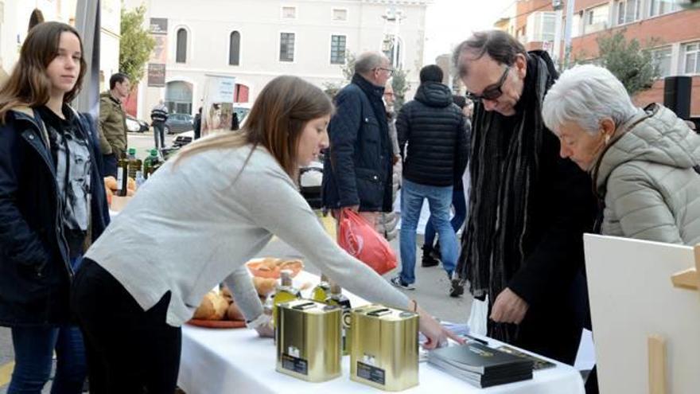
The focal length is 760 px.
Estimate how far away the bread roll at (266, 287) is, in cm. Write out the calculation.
Edges: (253, 283), (277, 283)
Physical size ≈ 8.0 cm
Size in pixels = 277 - 253 = 24 px
Depth = focal length · physical size / size in pixels = 760 · 8.0 / 24 = 253.3 cm
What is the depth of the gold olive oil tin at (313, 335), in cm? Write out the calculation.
Edges: (308, 299), (308, 381)
Physical size ≈ 19.8 cm
Size in pixels = 381 - 299 = 82 px
Depth = focal length · physical size / size in pixels = 760 · 19.8 / 82 = 183.5 cm
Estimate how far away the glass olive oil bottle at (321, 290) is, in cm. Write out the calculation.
Edges: (326, 277), (314, 300)
Physical size ≈ 7.9 cm
Size in pixels = √((326 - 314)² + (300 - 277)²) = 26 px
Depth = focal length · physical size / size in pixels = 760 · 7.9 / 26 = 230.9 cm
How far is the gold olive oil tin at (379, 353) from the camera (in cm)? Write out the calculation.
Edges: (384, 306), (384, 390)
Physical size ≈ 19.6 cm
Size in pixels = 390 - 306 = 84 px
Depth = focal length · physical size / size in pixels = 760 · 19.6 / 84 = 177.3 cm
